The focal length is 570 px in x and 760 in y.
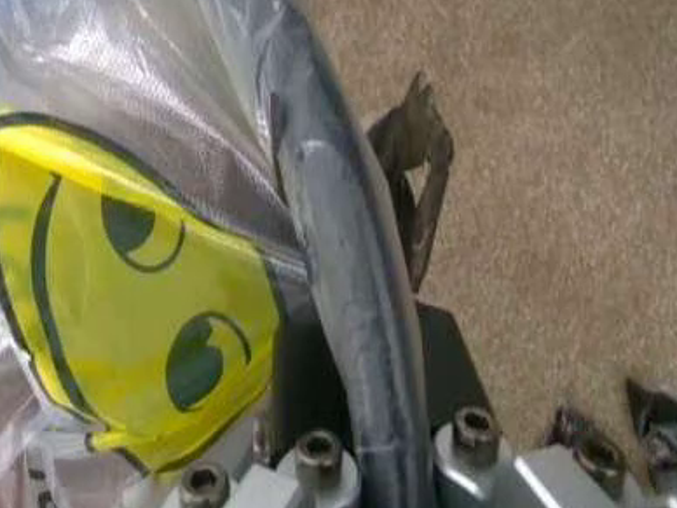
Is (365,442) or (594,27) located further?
(594,27)

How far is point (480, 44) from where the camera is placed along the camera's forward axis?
444mm

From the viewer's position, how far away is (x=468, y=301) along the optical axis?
0.434 m

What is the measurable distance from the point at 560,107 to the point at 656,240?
0.303 ft

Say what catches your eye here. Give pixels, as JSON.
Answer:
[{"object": "yellow smiley", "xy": [128, 311]}]

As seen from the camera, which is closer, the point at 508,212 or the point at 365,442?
the point at 365,442

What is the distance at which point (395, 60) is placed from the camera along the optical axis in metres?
0.472

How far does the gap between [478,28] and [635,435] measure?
24.2 centimetres

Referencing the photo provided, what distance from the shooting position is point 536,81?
42.7cm

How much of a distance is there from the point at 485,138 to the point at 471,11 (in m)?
0.075

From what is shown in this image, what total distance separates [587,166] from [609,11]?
0.080 m

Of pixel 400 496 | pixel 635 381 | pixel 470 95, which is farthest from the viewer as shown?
pixel 470 95

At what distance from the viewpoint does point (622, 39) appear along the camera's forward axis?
0.406m

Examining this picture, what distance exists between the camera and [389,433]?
9.0cm

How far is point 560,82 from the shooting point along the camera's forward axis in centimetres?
41.9

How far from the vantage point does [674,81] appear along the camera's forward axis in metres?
0.391

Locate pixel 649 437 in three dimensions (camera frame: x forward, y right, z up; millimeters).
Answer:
(378, 200, -89)

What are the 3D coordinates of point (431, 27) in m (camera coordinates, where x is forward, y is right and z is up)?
(0.461, 0.072, 0.133)
